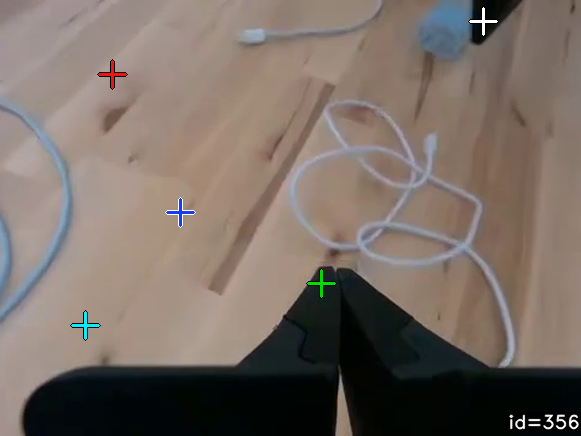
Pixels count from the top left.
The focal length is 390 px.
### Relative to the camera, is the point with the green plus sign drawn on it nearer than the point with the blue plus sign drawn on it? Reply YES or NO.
YES

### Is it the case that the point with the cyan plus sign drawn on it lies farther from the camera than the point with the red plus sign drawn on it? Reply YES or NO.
NO

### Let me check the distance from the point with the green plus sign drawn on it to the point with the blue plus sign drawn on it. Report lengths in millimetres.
181 mm

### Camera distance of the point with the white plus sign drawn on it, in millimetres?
297 mm

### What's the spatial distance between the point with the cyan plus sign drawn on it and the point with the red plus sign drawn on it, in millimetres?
201 mm

